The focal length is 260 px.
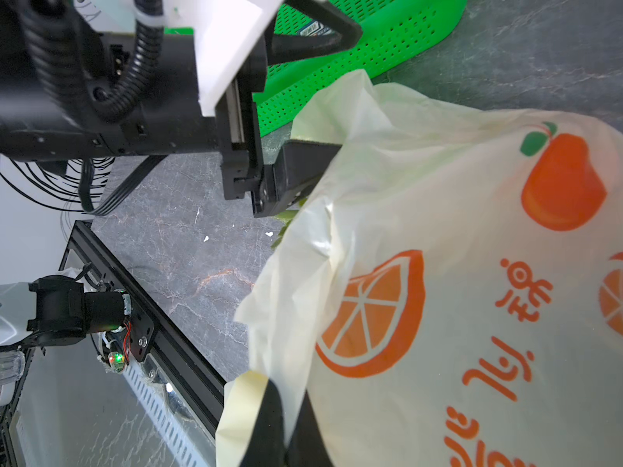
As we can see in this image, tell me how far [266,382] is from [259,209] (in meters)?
0.105

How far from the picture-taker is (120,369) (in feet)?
1.314

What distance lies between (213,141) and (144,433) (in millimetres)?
462

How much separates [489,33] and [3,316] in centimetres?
59.5

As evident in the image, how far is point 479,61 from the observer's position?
0.859ft

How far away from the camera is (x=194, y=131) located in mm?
128

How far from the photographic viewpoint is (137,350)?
1.315ft

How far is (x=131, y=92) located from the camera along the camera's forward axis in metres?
0.103

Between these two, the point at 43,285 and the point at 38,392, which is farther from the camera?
the point at 38,392

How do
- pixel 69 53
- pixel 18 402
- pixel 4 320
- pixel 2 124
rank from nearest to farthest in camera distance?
pixel 69 53
pixel 2 124
pixel 4 320
pixel 18 402

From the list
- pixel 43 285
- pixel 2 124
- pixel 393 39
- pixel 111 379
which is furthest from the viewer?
pixel 111 379

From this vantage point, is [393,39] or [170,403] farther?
[170,403]

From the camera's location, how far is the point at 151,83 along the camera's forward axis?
0.111m

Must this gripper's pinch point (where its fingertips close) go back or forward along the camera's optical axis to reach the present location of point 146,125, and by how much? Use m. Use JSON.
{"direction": "forward", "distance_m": 0.024}

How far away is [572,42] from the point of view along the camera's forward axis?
0.236 m

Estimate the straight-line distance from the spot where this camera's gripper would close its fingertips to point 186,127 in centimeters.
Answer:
11.8

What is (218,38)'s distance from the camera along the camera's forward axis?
9.3cm

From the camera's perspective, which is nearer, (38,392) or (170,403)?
(170,403)

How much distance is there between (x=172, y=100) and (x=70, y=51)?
0.055m

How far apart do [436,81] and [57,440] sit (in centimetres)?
87.0

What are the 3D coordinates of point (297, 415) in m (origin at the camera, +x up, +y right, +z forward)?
(-0.045, -0.004, 0.070)

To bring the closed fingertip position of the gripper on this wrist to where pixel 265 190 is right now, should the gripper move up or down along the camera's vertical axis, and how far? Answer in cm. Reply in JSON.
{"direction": "up", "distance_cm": 7.3}

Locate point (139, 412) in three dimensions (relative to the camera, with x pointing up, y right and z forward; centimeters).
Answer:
(-26.6, -27.5, 38.9)

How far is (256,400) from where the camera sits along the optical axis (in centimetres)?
8.8

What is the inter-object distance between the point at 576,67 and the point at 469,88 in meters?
0.070

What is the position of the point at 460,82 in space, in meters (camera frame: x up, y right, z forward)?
(0.135, 0.140, 0.266)

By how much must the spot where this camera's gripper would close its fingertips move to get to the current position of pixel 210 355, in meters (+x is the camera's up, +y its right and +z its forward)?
(-0.107, -0.131, 0.254)
